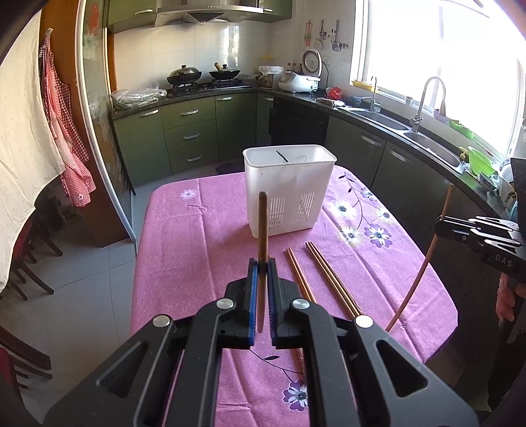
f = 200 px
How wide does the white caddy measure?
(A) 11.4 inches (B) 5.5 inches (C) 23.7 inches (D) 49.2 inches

B

